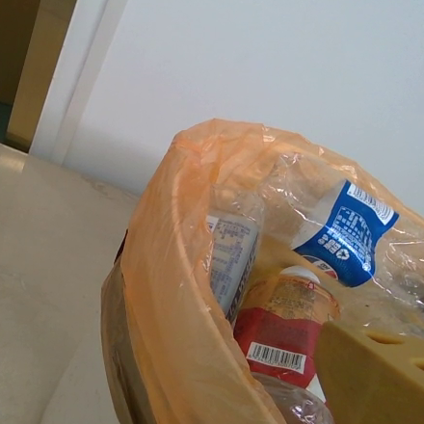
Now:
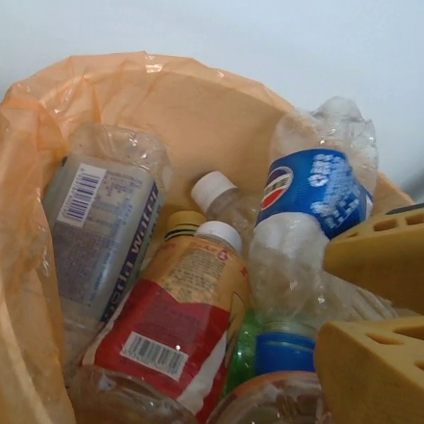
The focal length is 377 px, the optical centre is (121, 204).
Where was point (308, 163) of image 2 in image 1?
moved
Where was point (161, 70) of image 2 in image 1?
[273, 141]
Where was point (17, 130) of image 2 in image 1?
[189, 162]
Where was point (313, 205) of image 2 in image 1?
moved
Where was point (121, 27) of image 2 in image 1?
[212, 108]
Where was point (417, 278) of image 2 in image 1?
out of view
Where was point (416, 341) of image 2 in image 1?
on the gripper
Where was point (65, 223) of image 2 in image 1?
hidden
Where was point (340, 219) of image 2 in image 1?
moved
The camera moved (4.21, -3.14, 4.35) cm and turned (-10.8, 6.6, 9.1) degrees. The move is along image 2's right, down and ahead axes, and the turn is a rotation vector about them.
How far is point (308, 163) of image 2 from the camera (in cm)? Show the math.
In image 1: it moved, so can't triangulate
Estimated depth ≈ 19.2 cm
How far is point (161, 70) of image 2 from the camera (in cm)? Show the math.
In image 1: (273, 141)
Lens distortion: small
Corrected for the turn = (273, 141) rotated by (10.8, -6.6, -9.1) degrees = (214, 48)
Disparity in x = 214 − 161 = 53 px
Pixels from centre = 214 − 121 = 93 px
Depth = (focal length × move right − pixels from centre × move ahead) ÷ disparity = (377 × 4.21 − 93 × 4.35) ÷ 53 = (1587.17 − 404.55) ÷ 53 = 1182.62 ÷ 53 = 22.3 cm
